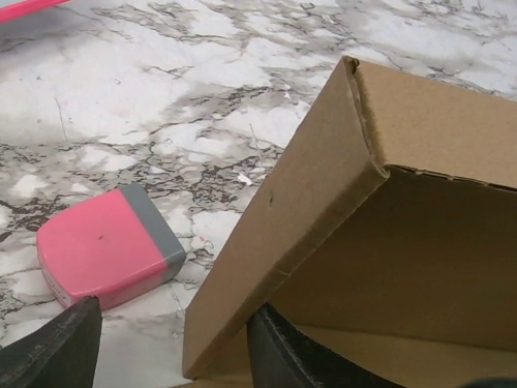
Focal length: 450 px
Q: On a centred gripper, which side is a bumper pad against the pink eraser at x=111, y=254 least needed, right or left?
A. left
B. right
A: B
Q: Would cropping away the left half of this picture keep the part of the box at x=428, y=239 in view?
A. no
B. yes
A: B
